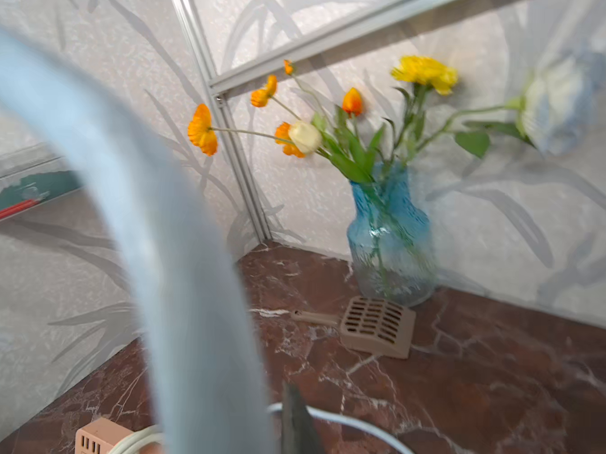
Operator: What is the longest dimension of the vase? Use m.
Robot: approximately 0.192 metres
Operator: Which is nearer in depth, the vase or the power strip @ column 98, row 438?
Robot: the power strip
Operator: Depth estimate for the slotted scoop, please. Use m.
Robot: approximately 0.438 metres
